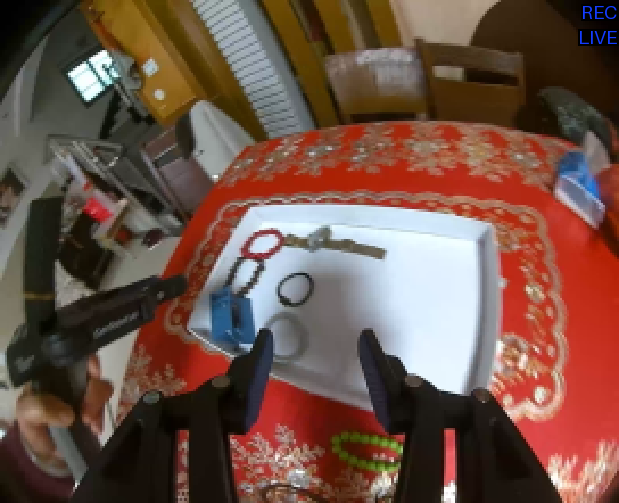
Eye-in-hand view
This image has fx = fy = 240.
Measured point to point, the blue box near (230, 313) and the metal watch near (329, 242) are 14.9 cm apart.
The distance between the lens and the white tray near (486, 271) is 21.0 cm.
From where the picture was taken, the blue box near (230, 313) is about 24.2 cm away.
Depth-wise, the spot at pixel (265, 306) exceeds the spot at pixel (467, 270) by 6.2 cm.
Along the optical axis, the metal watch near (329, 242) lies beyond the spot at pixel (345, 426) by 10.8 cm.
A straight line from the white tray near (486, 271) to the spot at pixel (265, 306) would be 26.2 cm long.
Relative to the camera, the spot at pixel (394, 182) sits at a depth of 32.6 cm.
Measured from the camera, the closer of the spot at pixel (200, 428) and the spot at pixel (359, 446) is the spot at pixel (200, 428).
